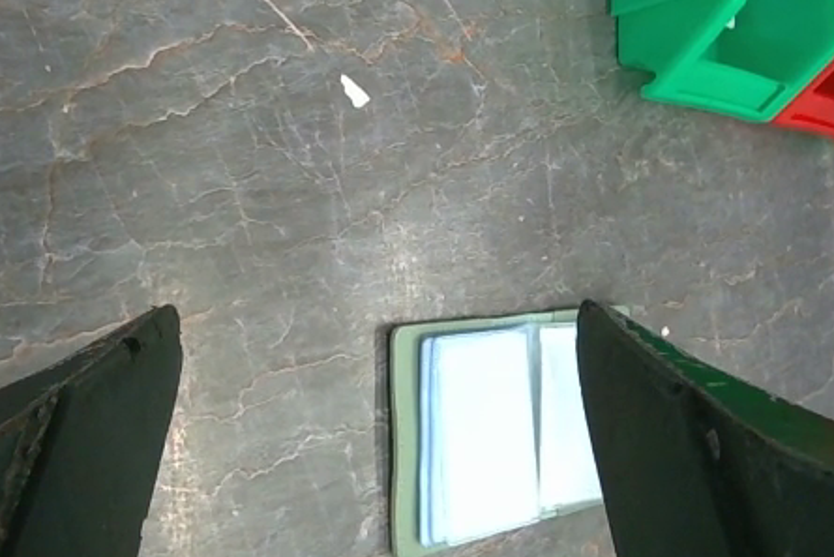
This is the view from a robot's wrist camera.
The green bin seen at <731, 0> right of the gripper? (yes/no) yes
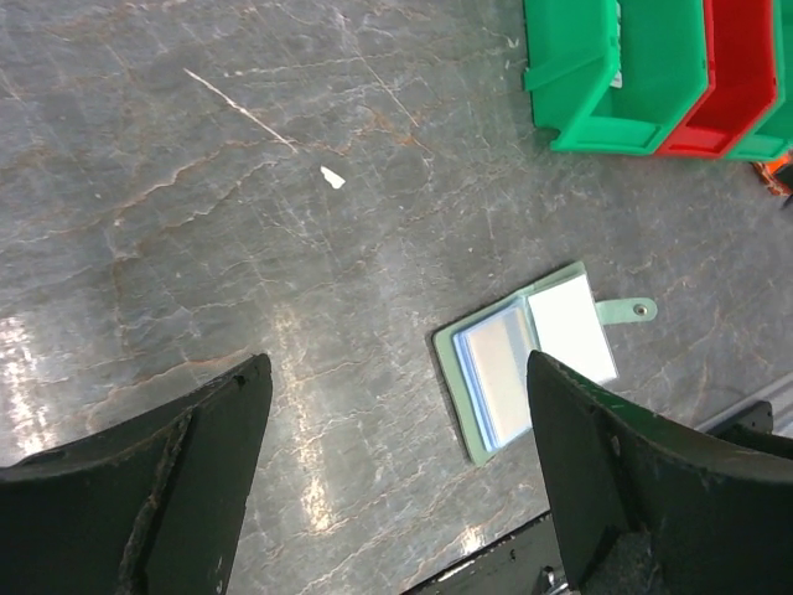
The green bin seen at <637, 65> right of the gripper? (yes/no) yes
